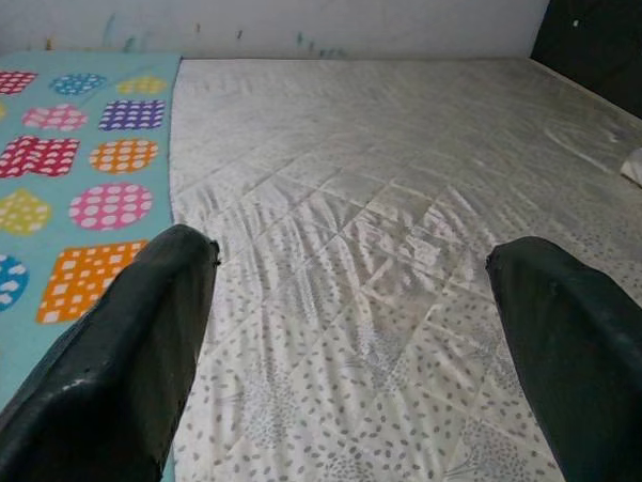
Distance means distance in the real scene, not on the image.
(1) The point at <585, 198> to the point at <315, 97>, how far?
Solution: 67.8cm
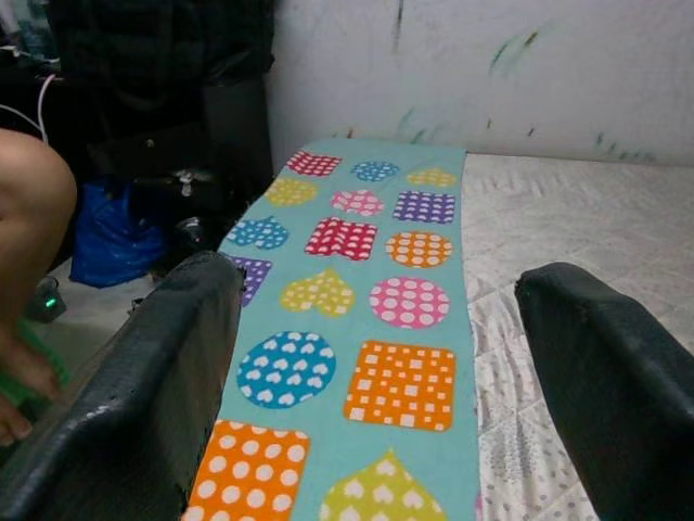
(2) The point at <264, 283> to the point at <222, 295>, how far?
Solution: 71.0cm
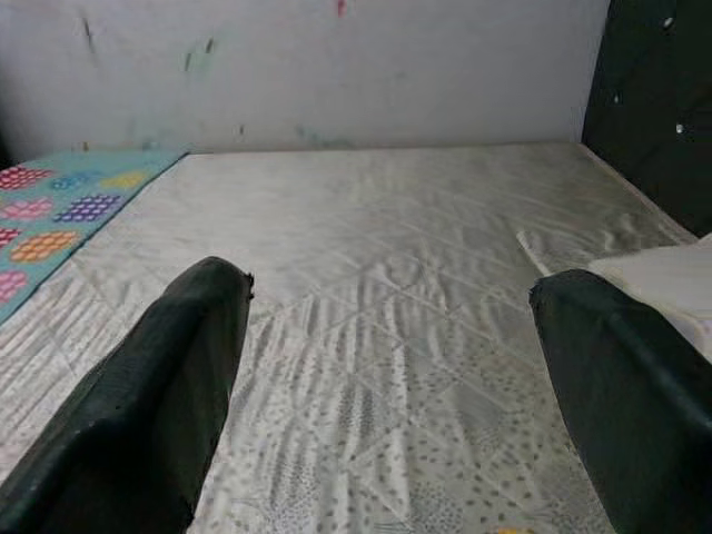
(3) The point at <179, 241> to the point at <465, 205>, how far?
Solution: 63.8cm
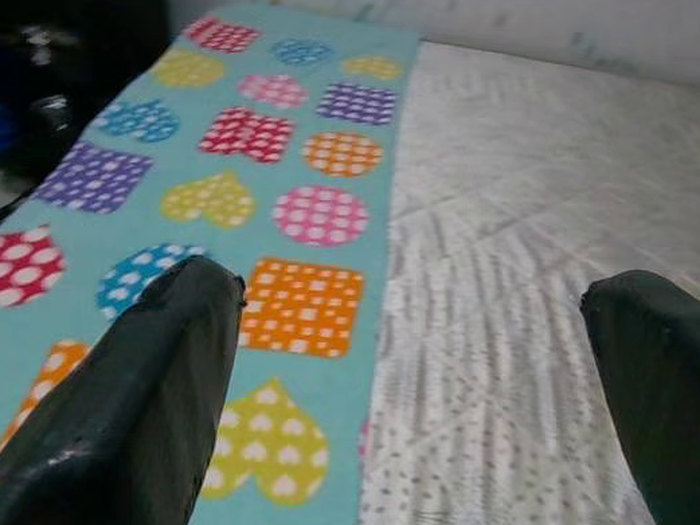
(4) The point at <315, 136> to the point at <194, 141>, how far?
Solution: 19.2cm
